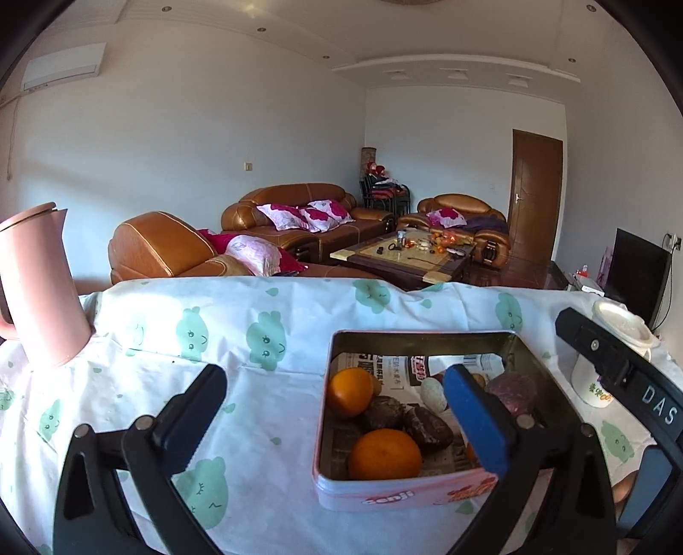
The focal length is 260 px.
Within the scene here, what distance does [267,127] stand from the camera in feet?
8.298

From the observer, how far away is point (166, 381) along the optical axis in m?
0.220

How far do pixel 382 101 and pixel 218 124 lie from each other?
3.105 metres

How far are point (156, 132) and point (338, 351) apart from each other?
2.490m

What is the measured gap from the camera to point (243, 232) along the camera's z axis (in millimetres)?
2222

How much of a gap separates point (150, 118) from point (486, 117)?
445.2 centimetres

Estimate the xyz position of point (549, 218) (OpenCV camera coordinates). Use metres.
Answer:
(3.403, -1.164, 2.956)

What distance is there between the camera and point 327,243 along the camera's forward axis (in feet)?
7.749

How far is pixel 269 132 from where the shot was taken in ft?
8.467

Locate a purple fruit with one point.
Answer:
(512, 393)

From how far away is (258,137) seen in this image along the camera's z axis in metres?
2.484

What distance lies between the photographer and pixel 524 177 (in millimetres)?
2978

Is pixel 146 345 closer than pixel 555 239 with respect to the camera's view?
Yes

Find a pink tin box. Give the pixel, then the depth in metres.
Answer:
(386, 495), 0.113 metres

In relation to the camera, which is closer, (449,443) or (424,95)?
(449,443)

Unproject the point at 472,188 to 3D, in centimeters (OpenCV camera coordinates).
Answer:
(219.6, -164.8, 348.7)

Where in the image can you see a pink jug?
[39,286]

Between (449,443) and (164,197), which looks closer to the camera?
(449,443)

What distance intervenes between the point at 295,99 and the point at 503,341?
3607 millimetres

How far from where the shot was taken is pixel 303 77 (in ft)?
8.656
